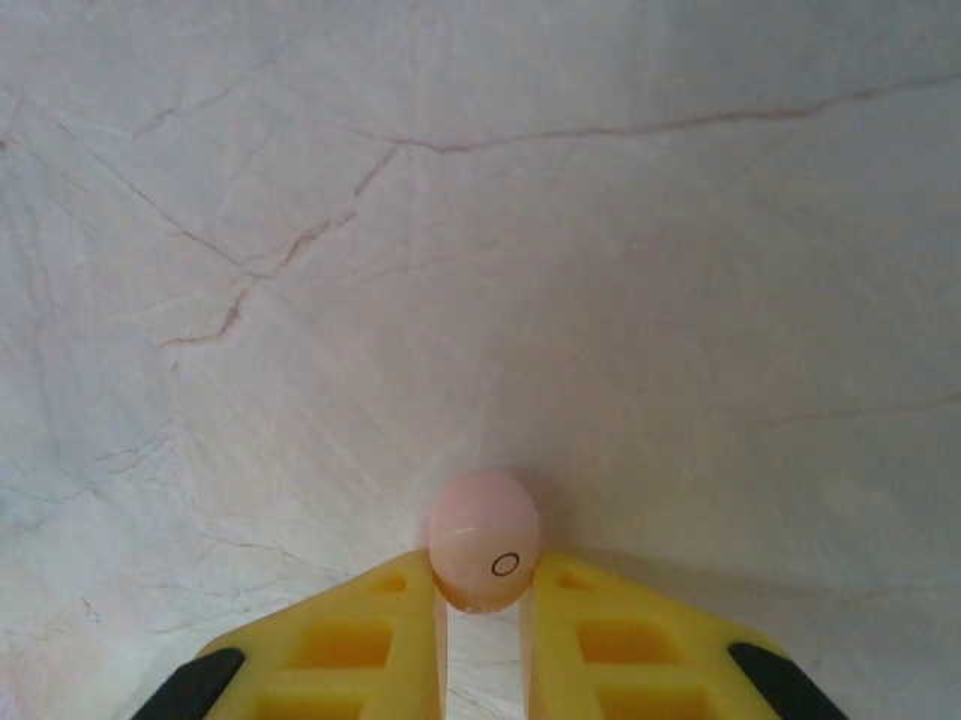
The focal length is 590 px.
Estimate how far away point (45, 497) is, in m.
0.170
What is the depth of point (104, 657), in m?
0.214
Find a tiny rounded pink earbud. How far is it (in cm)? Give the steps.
Position in the image: (484, 537)
Edges: (484, 471), (484, 612)
Size in pixels = 612 − 471 = 141 px
Actual size ≈ 2.0 cm
Distance from the camera = focal length × actual size / size in pixels = 590 × 2.0 / 141 = 8.4 cm
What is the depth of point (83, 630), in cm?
21.0
